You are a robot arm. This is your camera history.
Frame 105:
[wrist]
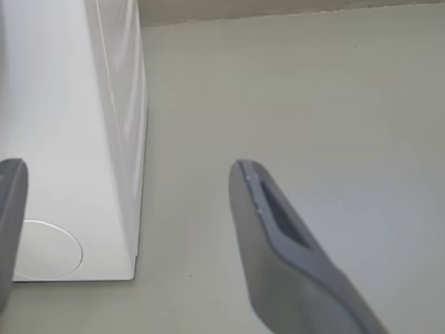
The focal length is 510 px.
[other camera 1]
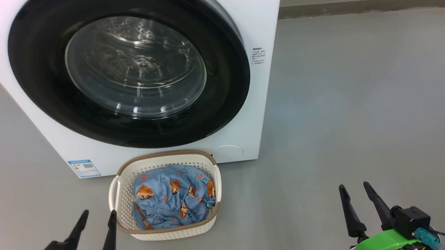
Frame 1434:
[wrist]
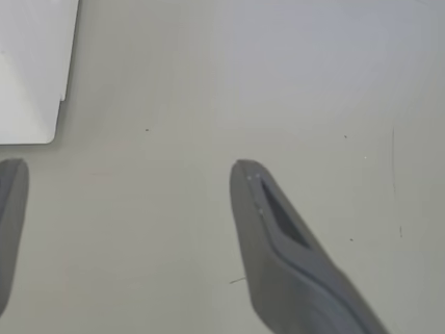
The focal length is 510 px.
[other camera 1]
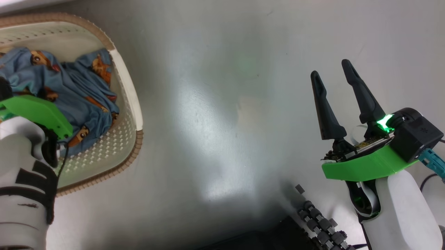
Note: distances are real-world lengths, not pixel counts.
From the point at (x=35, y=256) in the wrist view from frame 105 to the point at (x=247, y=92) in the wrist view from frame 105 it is 519 mm.
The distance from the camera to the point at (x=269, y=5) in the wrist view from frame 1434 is 438 mm.
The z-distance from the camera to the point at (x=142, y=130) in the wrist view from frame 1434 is 380 mm.
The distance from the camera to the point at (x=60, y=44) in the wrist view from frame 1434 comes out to 350 mm.
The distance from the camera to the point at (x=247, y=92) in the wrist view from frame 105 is 957 mm.
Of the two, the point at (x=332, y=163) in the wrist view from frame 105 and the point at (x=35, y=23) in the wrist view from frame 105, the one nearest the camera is the point at (x=35, y=23) in the wrist view from frame 105.
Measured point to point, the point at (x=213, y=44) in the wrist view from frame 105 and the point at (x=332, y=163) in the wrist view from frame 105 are 424 mm apart.
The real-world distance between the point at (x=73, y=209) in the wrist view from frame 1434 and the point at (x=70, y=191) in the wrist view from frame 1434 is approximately 14 mm.
